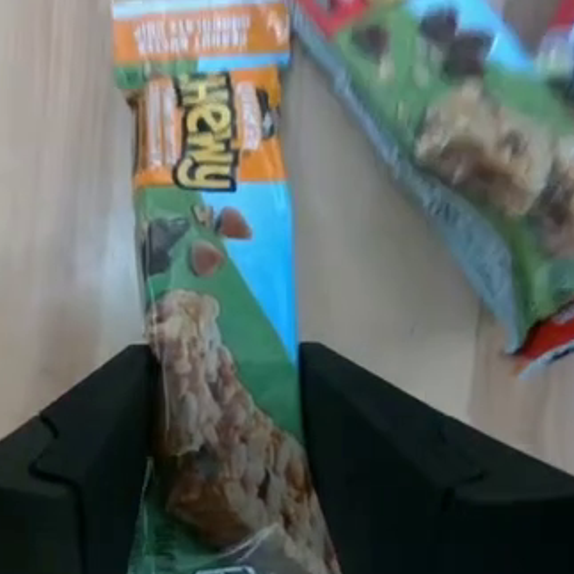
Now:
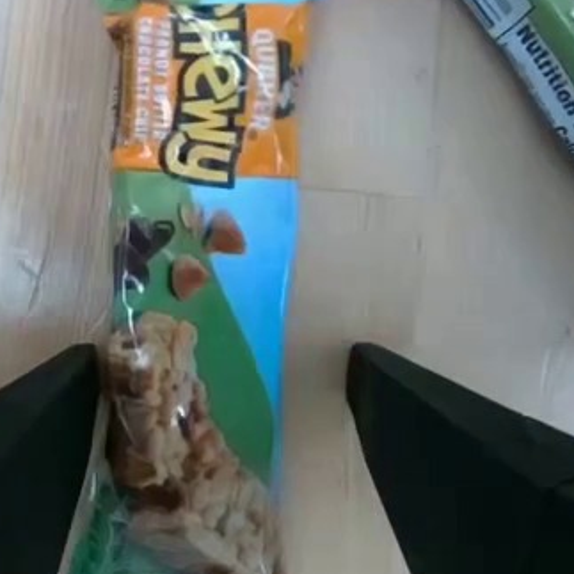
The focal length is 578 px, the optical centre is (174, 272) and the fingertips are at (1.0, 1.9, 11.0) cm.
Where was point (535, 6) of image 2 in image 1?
[349, 69]
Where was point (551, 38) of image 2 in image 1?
[362, 93]
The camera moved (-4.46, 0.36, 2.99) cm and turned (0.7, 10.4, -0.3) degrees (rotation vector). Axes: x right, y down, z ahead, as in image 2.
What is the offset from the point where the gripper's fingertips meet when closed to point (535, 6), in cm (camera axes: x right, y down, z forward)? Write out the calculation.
Match in image 1: (349, 69)
Lens distortion: small
With the camera's turn undone = (349, 69) rotated by (-0.7, -10.4, 0.3) degrees = (240, 85)
Shift in x = 240 - 535 = -295 px
Pixels from centre = 240 - 174 = 66 px
Depth = (focal length * move right - pixels from centre * move ahead) / shift = (578 * (-4.46) - 66 * 2.99) / (-295) = (-2577.88 - 197.34) / (-295) = -2775.22 / (-295) = 9.4 cm
Right of the camera = (x - centre x) * depth / focal length = (535 - 174) * 9.4 / 578 = 5.9 cm
Down from the camera = (y - centre y) * depth / focal length = (6 - 272) * 9.4 / 578 = -4.3 cm
From the fingertips = (right, down, depth) - fingertips = (5.9, -4.3, 9.4) - (1.0, 1.9, 11.0) = (4.9, -6.2, -1.6) cm
Between the fingers? no
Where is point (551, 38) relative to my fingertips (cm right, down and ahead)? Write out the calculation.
Match in image 1: (362, 93)
Lens distortion: small
With the camera's turn undone = (362, 93) rotated by (-0.7, -10.4, 0.3) degrees = (252, 108)
Shift in x = 252 - 551 = -299 px
Pixels from centre = 252 - 174 = 78 px
Depth = (focal length * move right - pixels from centre * move ahead) / shift = (578 * (-4.46) - 78 * 2.99) / (-299) = (-2577.88 - 233.22) / (-299) = -2811.1 / (-299) = 9.4 cm
Right of the camera = (x - centre x) * depth / focal length = (551 - 174) * 9.4 / 578 = 6.1 cm
Down from the camera = (y - centre y) * depth / focal length = (38 - 272) * 9.4 / 578 = -3.8 cm
From the fingertips = (right, down, depth) - fingertips = (6.1, -3.8, 9.4) - (1.0, 1.9, 11.0) = (5.1, -5.7, -1.6) cm
Between the fingers? no
